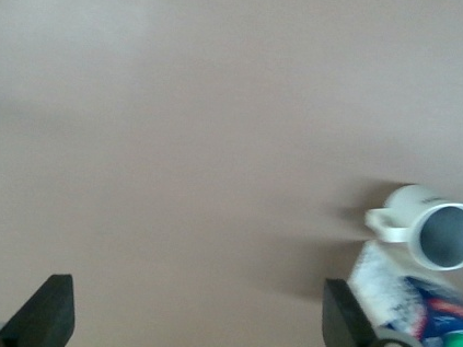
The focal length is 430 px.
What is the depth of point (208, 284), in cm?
60.2
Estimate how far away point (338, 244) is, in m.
0.592
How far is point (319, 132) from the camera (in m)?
0.567
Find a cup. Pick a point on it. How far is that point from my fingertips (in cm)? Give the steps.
Where the fingertips would meet: pixel (199, 301), depth ≈ 16.4 cm
Cup: pixel (444, 232), depth ≈ 54.2 cm
Forward = object depth - fingertip depth = 54.2 - 16.4 = 37.8 cm
Right of the fingertips ≈ 29.2 cm
Down from the fingertips ≈ 5.5 cm
Straight-line distance = √(forward² + right² + down²) = √(37.8² + 29.2² + 5.5²) = 48.1 cm
